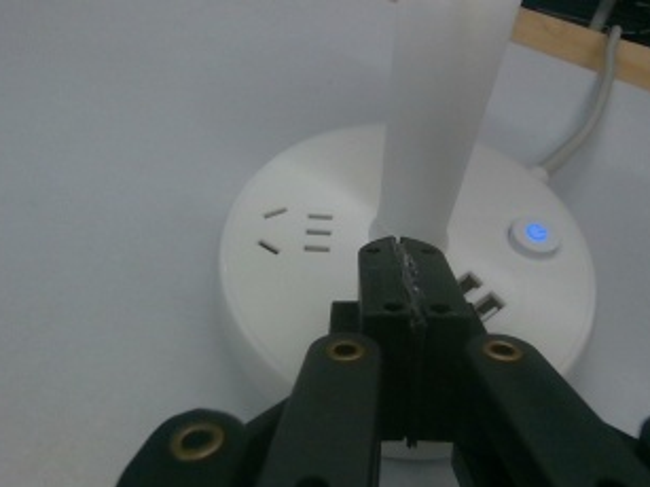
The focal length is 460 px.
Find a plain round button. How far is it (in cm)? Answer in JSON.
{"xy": [534, 238], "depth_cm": 14.2}
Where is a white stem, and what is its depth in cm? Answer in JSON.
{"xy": [452, 32], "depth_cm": 8.3}
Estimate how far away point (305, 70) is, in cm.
24.8
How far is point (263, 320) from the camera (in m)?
0.124
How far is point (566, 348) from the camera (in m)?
0.123
